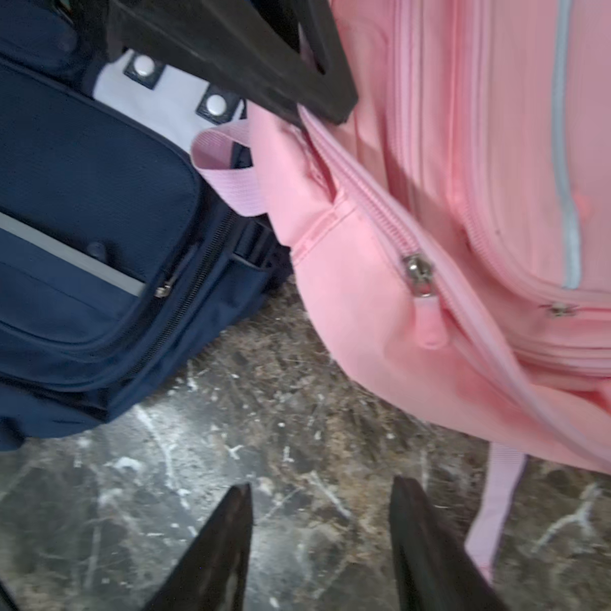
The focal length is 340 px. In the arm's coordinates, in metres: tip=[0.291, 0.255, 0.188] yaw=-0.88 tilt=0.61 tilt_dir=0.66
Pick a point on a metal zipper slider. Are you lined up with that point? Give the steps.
Metal zipper slider: pixel (419, 267)
Where the gripper would land if lowered straight down: (317, 409)
Error right in the picture: about 0.035 m
Error up in the picture: about 0.068 m
Picture right, in the arm's axes = (cos(yaw), sin(yaw)) = (cos(-0.88), sin(-0.88)) = (0.637, -0.771)
Picture up, in the arm's axes = (-sin(yaw), cos(yaw)) = (0.771, 0.637)
Move = error right * picture right + error up * picture up = 0.035 * (0.637, -0.771) + 0.068 * (0.771, 0.637) = (0.075, 0.016) m
Goal = tip + move = (0.291, 0.255) + (0.075, 0.016) = (0.366, 0.271) m
Distance to move = sqrt(0.075^2 + 0.016^2) = 0.077 m
Lined up (within 0.02 m)? 0.077 >= 0.02, so no
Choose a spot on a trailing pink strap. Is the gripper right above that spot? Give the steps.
Trailing pink strap: pixel (490, 507)
Where the gripper would land if lowered straight down: (317, 409)
Error right in the picture: about 0.134 m
Error up in the picture: about -0.068 m
Picture right, in the arm's axes = (cos(yaw), sin(yaw)) = (cos(-0.88), sin(-0.88)) = (0.637, -0.771)
Picture up, in the arm's axes = (-sin(yaw), cos(yaw)) = (0.771, 0.637)
Move = error right * picture right + error up * picture up = 0.134 * (0.637, -0.771) + (-0.068) * (0.771, 0.637) = (0.033, -0.147) m
Goal = tip + move = (0.291, 0.255) + (0.033, -0.147) = (0.324, 0.108) m
Distance to move = sqrt(0.033^2 + (-0.147)^2) = 0.151 m
Lined up (within 0.02 m)? 0.151 >= 0.02, so no
